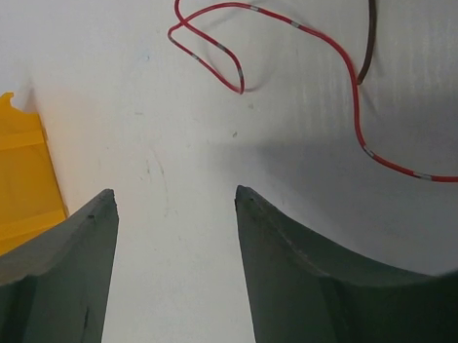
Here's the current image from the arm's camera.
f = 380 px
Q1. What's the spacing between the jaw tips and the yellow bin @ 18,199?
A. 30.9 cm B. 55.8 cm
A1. A.

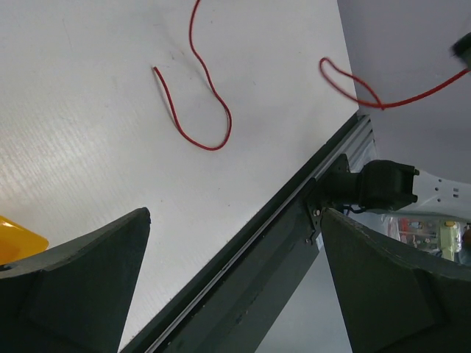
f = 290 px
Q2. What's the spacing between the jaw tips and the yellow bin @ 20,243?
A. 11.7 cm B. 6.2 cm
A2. A.

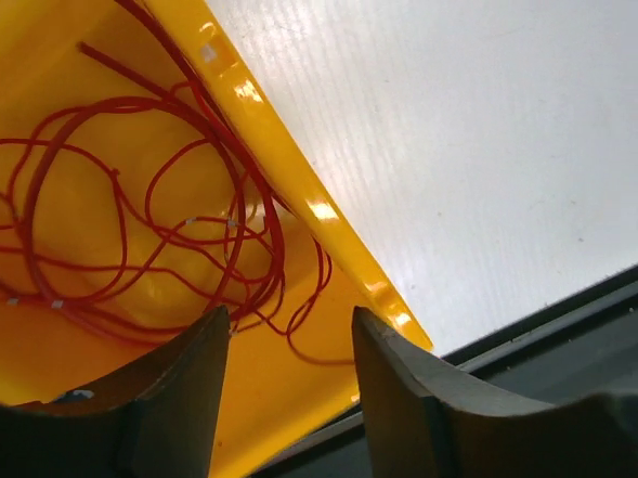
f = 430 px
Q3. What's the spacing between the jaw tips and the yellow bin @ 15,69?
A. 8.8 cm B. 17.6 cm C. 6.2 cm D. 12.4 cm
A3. D.

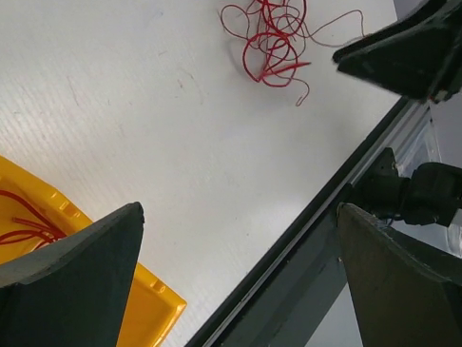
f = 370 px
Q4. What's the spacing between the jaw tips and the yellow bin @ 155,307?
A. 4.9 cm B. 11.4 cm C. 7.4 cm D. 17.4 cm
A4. D.

